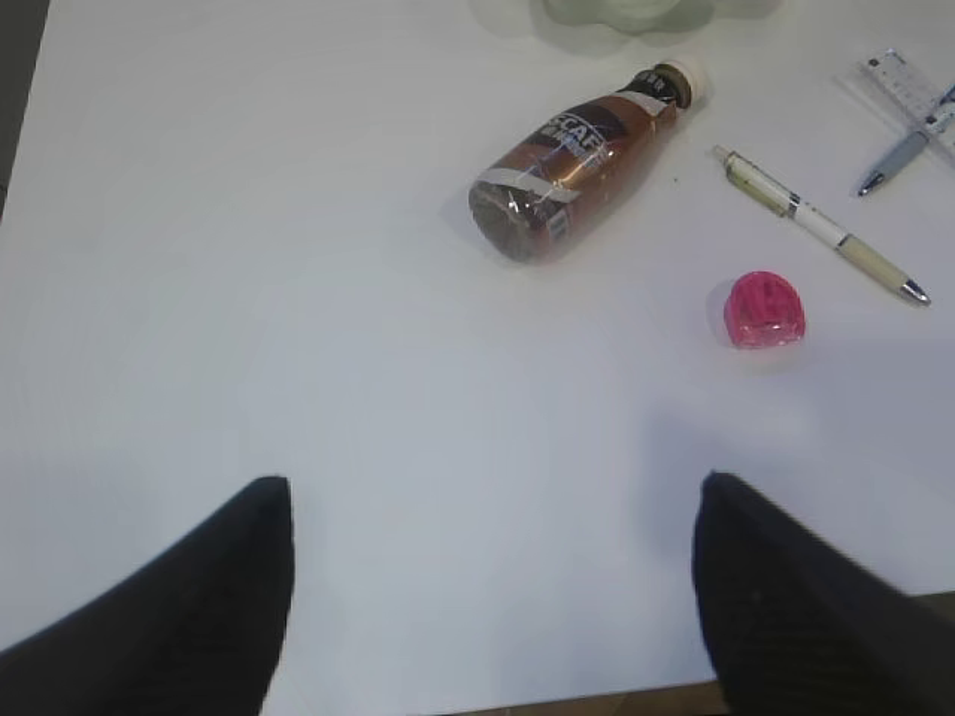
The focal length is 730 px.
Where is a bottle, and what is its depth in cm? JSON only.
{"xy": [531, 202], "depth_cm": 39.3}
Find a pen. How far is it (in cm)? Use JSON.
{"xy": [743, 175], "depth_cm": 44.4}
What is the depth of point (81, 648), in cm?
7.2
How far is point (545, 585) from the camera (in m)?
0.362
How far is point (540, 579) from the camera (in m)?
0.364
